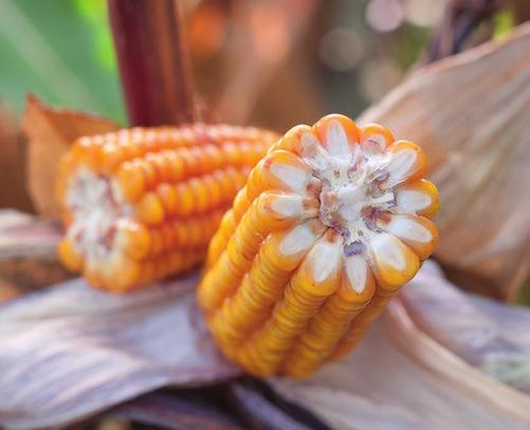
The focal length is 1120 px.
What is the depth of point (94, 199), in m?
0.392
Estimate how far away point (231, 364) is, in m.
0.376
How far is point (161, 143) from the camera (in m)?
0.394
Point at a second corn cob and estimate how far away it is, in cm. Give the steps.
Location: (316, 245)
Edges: (234, 359), (395, 141)
Span in pixels = √((395 − 234)² + (359 − 141)²) = 271 px
Physical span ≈ 7.2 cm
Distance from the camera = focal length × physical span / span in pixels = 1120 × 7.2 / 271 = 29.8 cm
